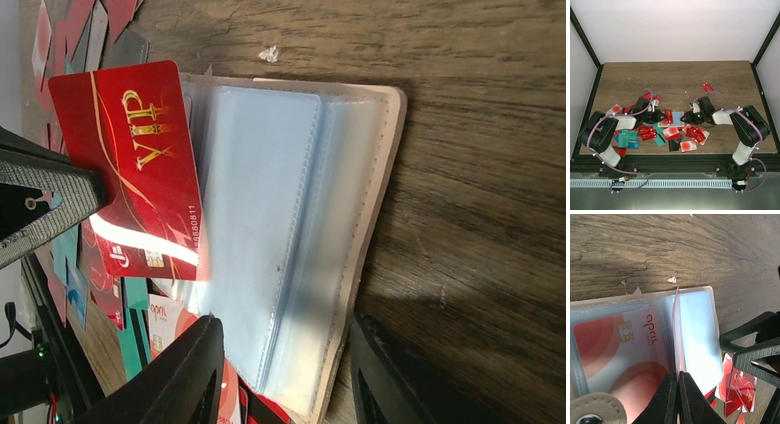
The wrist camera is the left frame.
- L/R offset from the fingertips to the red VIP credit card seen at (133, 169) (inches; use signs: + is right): -2.4
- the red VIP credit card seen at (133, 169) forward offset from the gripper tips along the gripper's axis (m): 0.058
